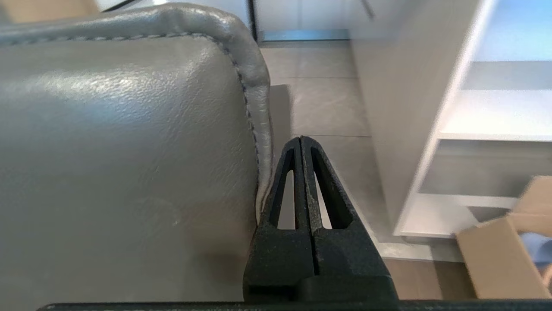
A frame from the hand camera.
Where along the depth axis is the cardboard box seen at column 500, row 255, counting from the camera, in cm? Return JSON.
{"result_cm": 65.2}

What distance is there between the point at column 538, row 33 and the cardboard box seen at column 500, row 255, in cm? Return JSON.
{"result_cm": 58.4}

What's the straight distance from the point at column 354, row 115 over to the point at column 422, row 165, in cm? Return JSON.
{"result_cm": 88.4}

